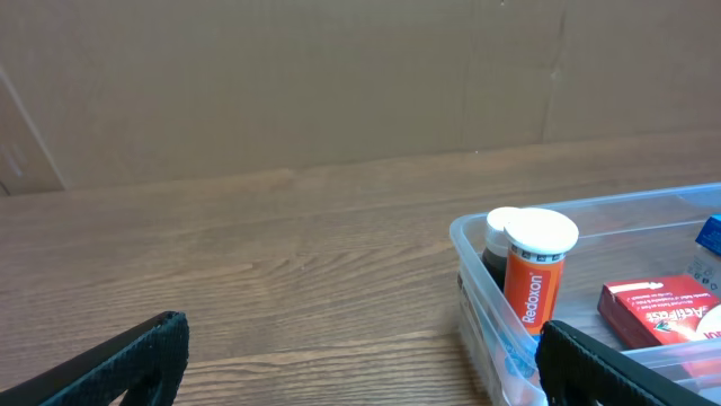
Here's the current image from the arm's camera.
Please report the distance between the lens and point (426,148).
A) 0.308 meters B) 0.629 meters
B
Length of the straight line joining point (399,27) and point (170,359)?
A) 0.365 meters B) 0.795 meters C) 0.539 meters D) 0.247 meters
C
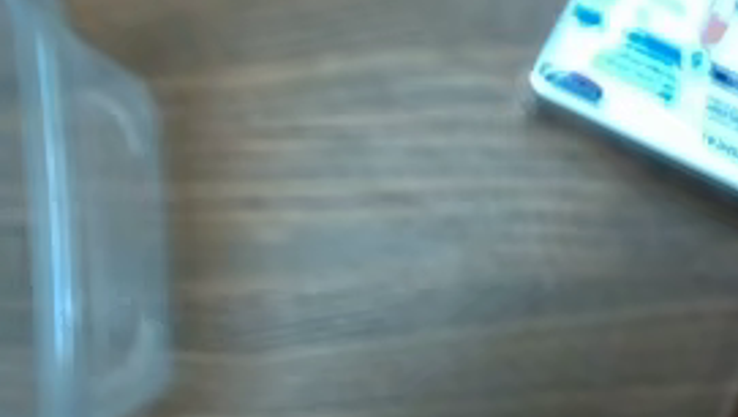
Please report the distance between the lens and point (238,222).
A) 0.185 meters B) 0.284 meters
B
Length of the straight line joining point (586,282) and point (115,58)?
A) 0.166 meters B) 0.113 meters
A
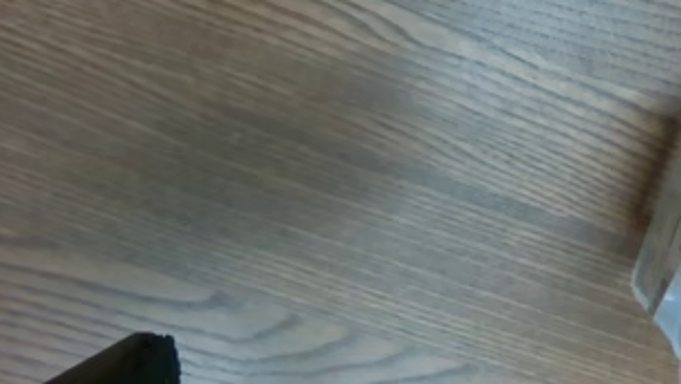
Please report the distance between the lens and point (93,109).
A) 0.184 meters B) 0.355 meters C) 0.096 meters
B
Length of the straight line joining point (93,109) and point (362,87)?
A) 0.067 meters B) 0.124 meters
B
